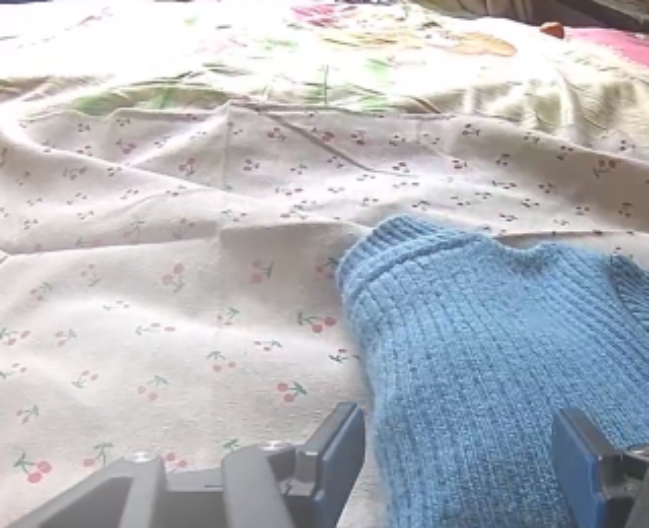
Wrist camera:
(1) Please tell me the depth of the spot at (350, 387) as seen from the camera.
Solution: Roughly 24.7 cm.
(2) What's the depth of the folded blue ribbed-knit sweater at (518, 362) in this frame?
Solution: 19.3 cm, roughly.
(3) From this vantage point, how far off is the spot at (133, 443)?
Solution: That's 21.9 cm.
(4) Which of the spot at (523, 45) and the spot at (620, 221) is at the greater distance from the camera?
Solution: The spot at (523, 45) is farther.
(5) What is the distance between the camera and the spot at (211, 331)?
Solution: Approximately 27.2 cm.
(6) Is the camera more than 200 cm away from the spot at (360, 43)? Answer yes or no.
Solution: no
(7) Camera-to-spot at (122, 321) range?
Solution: I'd estimate 27.4 cm.
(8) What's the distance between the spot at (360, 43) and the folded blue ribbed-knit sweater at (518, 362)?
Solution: roughly 61.5 cm
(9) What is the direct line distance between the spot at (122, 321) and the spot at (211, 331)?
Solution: They're about 4.4 cm apart.
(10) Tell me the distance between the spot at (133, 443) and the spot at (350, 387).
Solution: It's about 9.2 cm.
